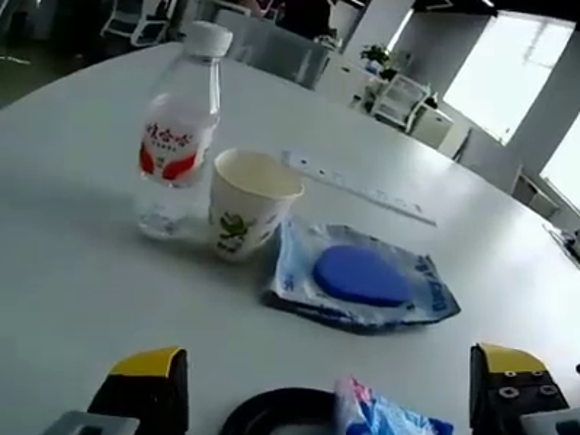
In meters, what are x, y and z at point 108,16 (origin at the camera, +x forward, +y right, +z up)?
(1.950, -1.697, 1.751)

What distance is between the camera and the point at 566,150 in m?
1.845

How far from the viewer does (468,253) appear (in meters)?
0.478

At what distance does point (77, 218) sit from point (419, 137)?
3.441 metres

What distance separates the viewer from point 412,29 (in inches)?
203.16

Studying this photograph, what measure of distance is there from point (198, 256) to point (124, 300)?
0.080 m

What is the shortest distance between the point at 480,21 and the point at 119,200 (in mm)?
5168

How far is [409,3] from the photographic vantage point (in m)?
4.281

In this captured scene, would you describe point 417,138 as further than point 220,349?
Yes

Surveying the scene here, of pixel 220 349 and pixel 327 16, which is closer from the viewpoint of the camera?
pixel 220 349

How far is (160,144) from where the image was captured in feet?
0.650

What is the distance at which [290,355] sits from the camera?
0.710 feet

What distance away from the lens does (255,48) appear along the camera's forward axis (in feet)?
3.134

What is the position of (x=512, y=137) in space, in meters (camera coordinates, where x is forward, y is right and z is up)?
(2.486, 2.265, 0.841)

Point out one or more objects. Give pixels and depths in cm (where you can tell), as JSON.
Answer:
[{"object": "water bottle", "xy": [176, 133]}, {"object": "white table", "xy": [44, 278]}, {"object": "long ruler", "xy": [356, 186], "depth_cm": 49.3}, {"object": "paper cup", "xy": [250, 202], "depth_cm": 22.3}, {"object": "clear bag", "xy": [361, 278]}]

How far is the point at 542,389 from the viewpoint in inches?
2.06

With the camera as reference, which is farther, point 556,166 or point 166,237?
point 556,166

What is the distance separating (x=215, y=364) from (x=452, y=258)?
0.401m
